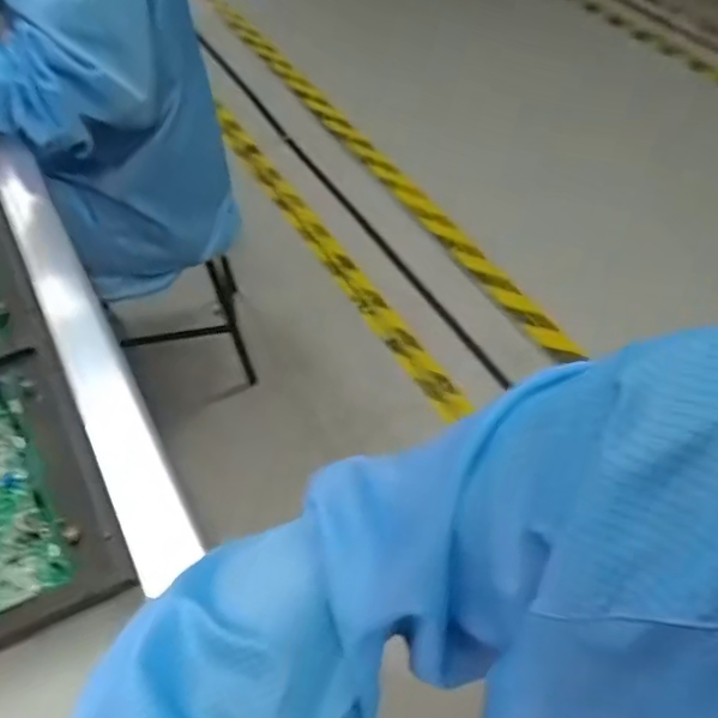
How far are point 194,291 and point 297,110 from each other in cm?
92.8

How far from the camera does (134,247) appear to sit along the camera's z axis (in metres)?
1.186

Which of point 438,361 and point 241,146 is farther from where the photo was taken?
point 241,146

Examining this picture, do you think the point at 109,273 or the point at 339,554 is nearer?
the point at 339,554

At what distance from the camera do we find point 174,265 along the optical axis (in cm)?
124.2

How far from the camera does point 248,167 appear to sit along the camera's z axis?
6.913 ft

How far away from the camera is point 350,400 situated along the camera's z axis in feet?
5.112

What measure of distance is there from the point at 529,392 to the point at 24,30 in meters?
0.782

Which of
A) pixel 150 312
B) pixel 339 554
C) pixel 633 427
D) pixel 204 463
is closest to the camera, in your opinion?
pixel 633 427

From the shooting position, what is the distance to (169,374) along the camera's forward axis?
58.86 inches

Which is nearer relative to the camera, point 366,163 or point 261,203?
point 261,203

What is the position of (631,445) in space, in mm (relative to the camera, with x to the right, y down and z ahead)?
(98, 31, 244)

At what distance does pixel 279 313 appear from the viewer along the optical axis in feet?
5.149

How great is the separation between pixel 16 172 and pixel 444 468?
2.266 feet

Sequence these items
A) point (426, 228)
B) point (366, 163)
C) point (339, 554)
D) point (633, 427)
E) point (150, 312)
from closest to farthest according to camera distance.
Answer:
point (633, 427)
point (339, 554)
point (150, 312)
point (426, 228)
point (366, 163)

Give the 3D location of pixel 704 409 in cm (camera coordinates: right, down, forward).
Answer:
(11.9, 1.8, 23.5)

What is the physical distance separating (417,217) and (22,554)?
1.651 m

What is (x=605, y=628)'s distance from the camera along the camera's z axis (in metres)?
0.250

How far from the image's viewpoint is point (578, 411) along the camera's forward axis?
11.06 inches

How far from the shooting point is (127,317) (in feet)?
5.653

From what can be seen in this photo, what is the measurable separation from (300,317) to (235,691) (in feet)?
4.086

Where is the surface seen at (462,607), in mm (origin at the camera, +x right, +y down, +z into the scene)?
(55, 132, 359)

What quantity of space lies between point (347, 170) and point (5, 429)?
1687 millimetres
